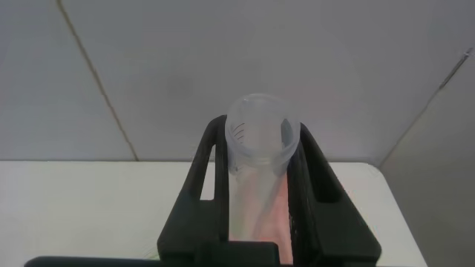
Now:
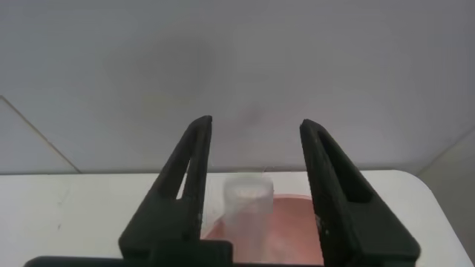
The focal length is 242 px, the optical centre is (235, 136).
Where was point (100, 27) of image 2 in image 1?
[179, 68]
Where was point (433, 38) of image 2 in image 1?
[361, 74]
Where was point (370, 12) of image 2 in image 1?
[324, 62]
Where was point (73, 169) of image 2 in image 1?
[134, 156]
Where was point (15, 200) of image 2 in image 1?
[96, 176]
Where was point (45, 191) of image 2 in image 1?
[116, 171]
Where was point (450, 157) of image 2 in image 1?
[397, 151]
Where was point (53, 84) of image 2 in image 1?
[143, 98]
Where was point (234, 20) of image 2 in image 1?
[251, 65]
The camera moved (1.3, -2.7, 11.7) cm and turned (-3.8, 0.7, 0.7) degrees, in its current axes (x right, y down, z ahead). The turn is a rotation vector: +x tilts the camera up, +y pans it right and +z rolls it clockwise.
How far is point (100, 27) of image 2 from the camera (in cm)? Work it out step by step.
Same point in image 1: (179, 68)
Lens distortion: small
With the camera's turn undone = (179, 68) rotated by (3.8, -0.7, -0.7) degrees = (174, 51)
Parallax in x = 174 - 100 = 74 px
Pixels from centre = 174 - 235 = -61 px
Depth = (focal length * move right - pixels from centre * move ahead) / parallax = (242 * 1.3 - (-61) * 11.7) / 74 = (314.6 - (-713.7)) / 74 = 1028.3 / 74 = 13.9 cm
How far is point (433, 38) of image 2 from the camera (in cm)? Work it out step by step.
Same point in image 1: (361, 74)
Lens distortion: small
With the camera's turn undone = (361, 74) rotated by (3.8, -0.7, -0.7) degrees = (359, 55)
Parallax in x = 359 - 433 = -74 px
Pixels from centre = 359 - 235 = 124 px
Depth = (focal length * move right - pixels from centre * move ahead) / parallax = (242 * 1.3 - 124 * 11.7) / (-74) = (314.6 - 1450.8) / (-74) = -1136.2 / (-74) = 15.4 cm
